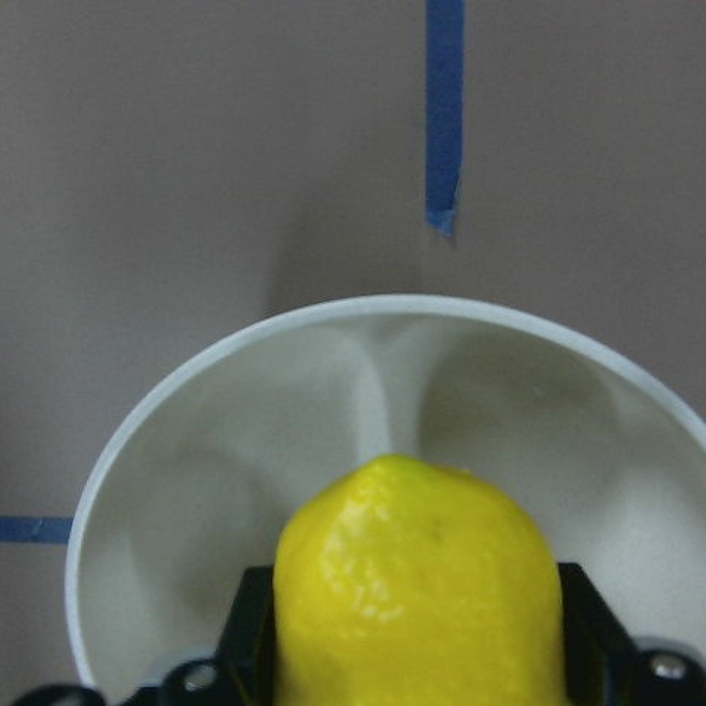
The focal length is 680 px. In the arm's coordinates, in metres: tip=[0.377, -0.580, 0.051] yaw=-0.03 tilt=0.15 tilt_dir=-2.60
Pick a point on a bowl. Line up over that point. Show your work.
Bowl: at (493, 390)
Going straight down, the gripper lands at: (410, 599)
Error right in the picture ≈ 0.022 m
Error up in the picture ≈ 0.038 m
Picture right, in the arm's axes = (cos(yaw), sin(yaw)) = (cos(-0.03), sin(-0.03)) = (1.000, -0.030)
Picture up, in the arm's axes = (-sin(yaw), cos(yaw)) = (0.030, 1.000)
Move = error right × picture right + error up × picture up = 0.022 × (1.000, -0.030) + 0.038 × (0.030, 1.000) = (0.023, 0.037) m
Target = tip + move = (0.377, -0.580) + (0.023, 0.037) = (0.400, -0.543) m
Distance to move = √(0.023² + 0.037²) = 0.044 m
Lined up before moving (within 0.02 m)? 0.044 ≥ 0.02, so no
